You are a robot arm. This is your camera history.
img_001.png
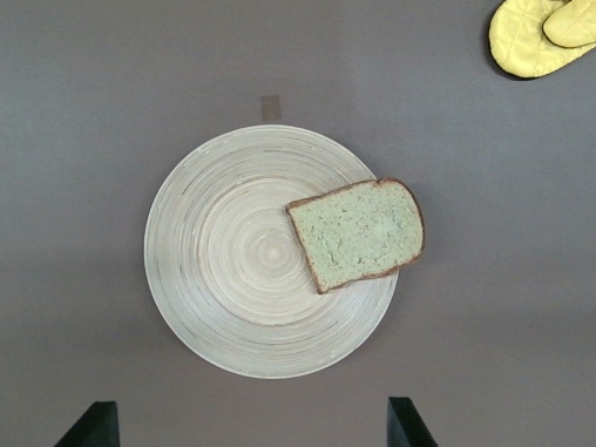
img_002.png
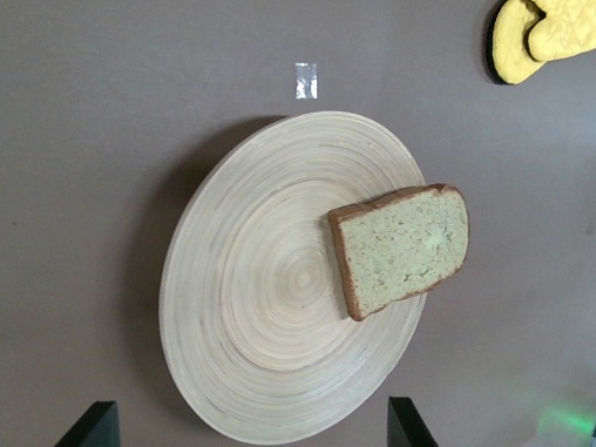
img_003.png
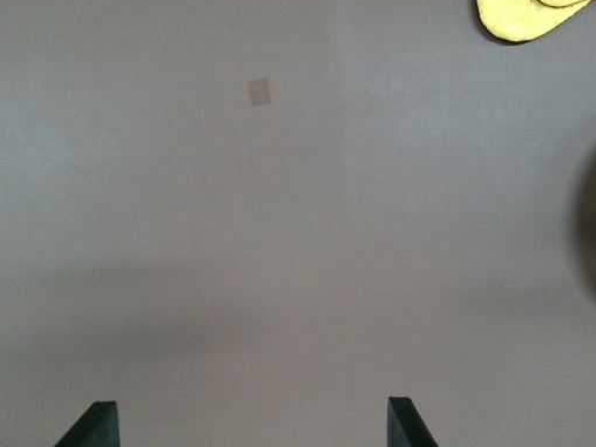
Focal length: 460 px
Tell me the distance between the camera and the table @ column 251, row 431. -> 0.588 meters.
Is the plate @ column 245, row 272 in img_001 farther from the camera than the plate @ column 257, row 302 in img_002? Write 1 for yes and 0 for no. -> 1
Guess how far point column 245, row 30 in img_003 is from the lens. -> 0.535 meters.
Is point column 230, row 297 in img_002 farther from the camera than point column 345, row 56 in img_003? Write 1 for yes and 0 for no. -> 0
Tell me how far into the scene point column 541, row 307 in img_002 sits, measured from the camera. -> 0.771 meters.
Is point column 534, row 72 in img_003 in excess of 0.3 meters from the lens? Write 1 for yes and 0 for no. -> 1
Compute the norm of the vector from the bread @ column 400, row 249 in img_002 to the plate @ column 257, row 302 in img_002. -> 0.151 meters.
